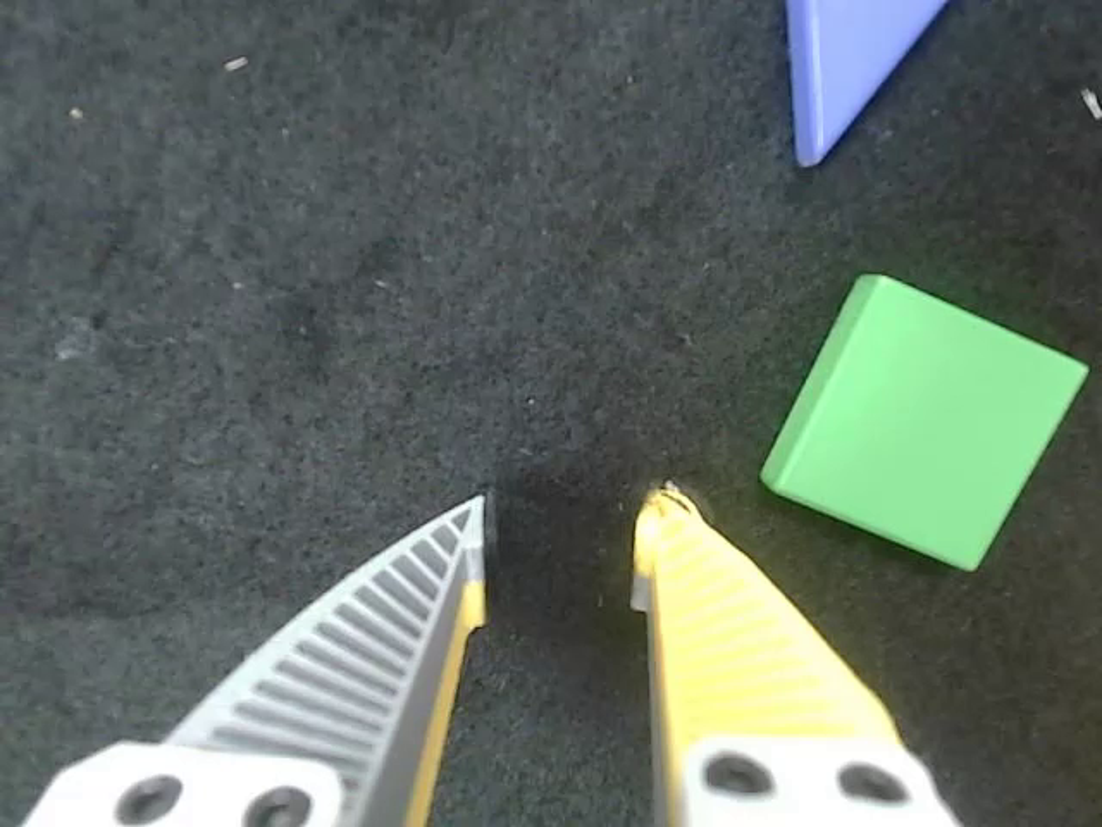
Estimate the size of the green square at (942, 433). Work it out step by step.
Actual span: about 3.9 cm
Edge pixels: (808, 373), (1031, 473)
Apparent span = sqrt((1031 - 808)^2 + (473 - 373)^2) = 244 px
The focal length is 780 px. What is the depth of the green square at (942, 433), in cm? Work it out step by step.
Depth = focal length * actual span / apparent span = 780 * 3.9 / 244 = 12.5 cm
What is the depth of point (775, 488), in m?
0.133
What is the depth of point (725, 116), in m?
0.126
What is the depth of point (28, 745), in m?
0.155
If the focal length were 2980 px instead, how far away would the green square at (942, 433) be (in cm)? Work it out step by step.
Depth = focal length * actual span / apparent span = 2980 * 3.9 / 244 = 47.6 cm
